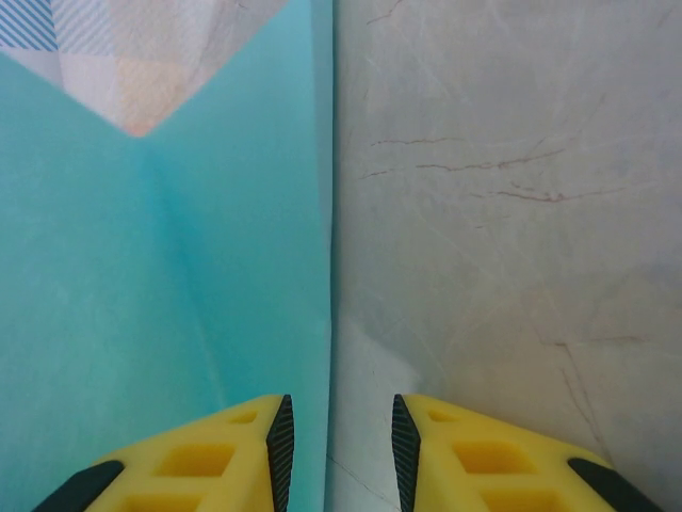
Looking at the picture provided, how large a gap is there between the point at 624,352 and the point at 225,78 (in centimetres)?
13.5

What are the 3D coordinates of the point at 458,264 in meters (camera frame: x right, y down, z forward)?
(0.024, 0.001, 0.081)

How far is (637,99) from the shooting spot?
54 millimetres

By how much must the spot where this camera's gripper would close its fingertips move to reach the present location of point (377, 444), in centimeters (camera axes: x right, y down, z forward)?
(1.0, 1.6, 2.0)

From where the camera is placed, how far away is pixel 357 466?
123 millimetres

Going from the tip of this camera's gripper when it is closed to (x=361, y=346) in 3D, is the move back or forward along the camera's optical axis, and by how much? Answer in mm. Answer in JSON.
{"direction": "forward", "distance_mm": 18}

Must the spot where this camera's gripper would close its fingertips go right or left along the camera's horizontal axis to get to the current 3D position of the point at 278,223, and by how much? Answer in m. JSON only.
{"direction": "left", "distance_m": 0.019}

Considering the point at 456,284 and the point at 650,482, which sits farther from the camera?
the point at 456,284

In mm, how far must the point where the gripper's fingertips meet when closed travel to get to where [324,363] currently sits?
34

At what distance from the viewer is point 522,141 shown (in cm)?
6.7

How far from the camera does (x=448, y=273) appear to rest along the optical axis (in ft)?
0.275

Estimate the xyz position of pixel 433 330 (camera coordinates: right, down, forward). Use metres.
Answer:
(0.021, 0.016, 0.090)

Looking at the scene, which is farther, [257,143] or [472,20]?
[257,143]

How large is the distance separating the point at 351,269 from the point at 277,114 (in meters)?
0.051

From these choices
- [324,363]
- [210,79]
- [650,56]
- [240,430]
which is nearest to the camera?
[650,56]

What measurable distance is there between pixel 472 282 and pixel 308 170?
0.057m

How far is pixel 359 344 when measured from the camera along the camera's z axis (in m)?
0.112

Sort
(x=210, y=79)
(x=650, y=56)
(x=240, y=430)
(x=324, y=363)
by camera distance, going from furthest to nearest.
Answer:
(x=210, y=79) → (x=324, y=363) → (x=240, y=430) → (x=650, y=56)

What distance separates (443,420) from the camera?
7.7 centimetres

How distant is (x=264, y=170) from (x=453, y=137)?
70 mm

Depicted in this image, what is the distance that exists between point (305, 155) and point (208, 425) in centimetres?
7.2

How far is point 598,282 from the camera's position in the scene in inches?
2.43

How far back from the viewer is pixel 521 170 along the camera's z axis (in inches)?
2.68

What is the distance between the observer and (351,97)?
3.84 inches

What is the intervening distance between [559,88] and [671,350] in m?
0.040

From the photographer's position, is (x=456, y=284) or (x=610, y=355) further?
(x=456, y=284)

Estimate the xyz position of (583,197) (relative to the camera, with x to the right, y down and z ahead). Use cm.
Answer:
(3.6, -0.9, 6.1)
